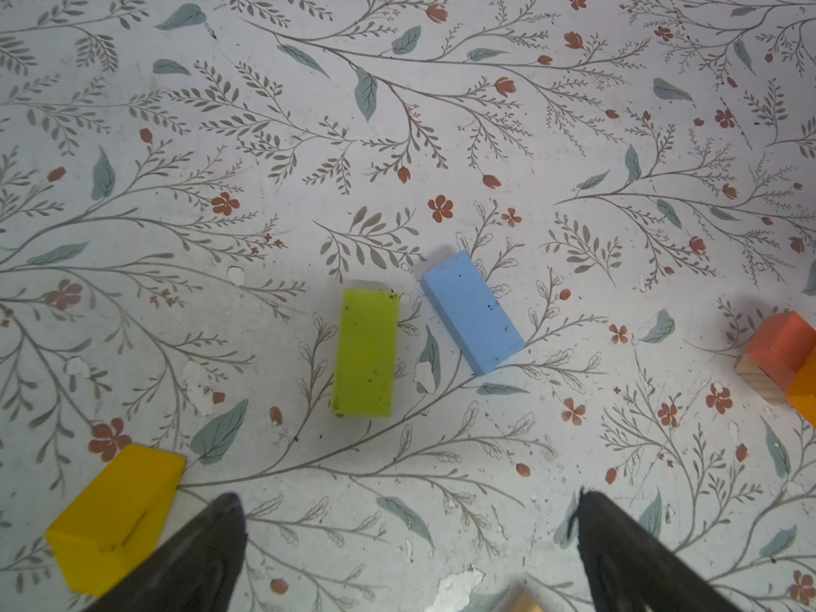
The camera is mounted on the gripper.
Prompt: Which direction, left or right as seen in the image, should the blue block near (470, 311) be nudged to get it closer to the yellow block near (103, 534)?
Response: left

Prompt: Using pixel coordinates with the origin at the top-left corner, does the yellow block near (103, 534) have a smaller x value than the blue block near (470, 311)?
Response: yes

Prompt: Trimming the image from the top edge downward, which of the blue block near (470, 311) or the yellow block near (103, 534) stays visible longer?
Response: the yellow block

Prompt: In a NumPy image array indexed as img[row, col] with row 0 at the top, is the row index of the yellow block near (103, 534) larger than that of the green block near (366, 352)?
Response: yes

